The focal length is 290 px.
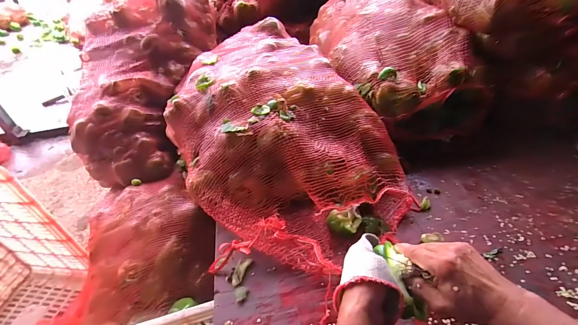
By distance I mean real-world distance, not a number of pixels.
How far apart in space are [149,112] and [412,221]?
30.43 inches

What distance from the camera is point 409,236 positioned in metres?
0.604

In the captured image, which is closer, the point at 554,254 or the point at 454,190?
the point at 554,254

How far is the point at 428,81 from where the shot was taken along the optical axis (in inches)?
28.26

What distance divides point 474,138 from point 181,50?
0.922 metres

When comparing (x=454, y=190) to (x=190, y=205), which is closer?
(x=454, y=190)

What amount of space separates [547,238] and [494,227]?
0.277 feet

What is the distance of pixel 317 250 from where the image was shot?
1.787 feet

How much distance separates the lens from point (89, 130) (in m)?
0.797

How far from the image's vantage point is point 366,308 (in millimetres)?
355

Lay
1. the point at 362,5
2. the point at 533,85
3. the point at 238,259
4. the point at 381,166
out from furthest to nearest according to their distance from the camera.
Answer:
the point at 362,5, the point at 533,85, the point at 381,166, the point at 238,259

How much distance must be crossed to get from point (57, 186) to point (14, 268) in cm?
44.2

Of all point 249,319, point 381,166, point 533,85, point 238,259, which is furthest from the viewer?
point 533,85

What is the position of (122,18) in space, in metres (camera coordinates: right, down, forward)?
(-0.495, -0.429, 0.870)

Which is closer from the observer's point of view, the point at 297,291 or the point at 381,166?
the point at 297,291

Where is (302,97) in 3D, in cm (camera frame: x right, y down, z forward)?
(3.0, -14.1, 63.7)

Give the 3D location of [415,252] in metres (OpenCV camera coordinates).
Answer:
(0.167, 0.119, 0.386)

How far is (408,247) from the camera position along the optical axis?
1.311 feet

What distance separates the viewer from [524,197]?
24.38 inches

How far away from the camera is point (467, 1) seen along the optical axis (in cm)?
71.6

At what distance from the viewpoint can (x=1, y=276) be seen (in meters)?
0.898

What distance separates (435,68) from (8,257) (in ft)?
4.475

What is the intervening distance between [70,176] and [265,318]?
128.4 cm
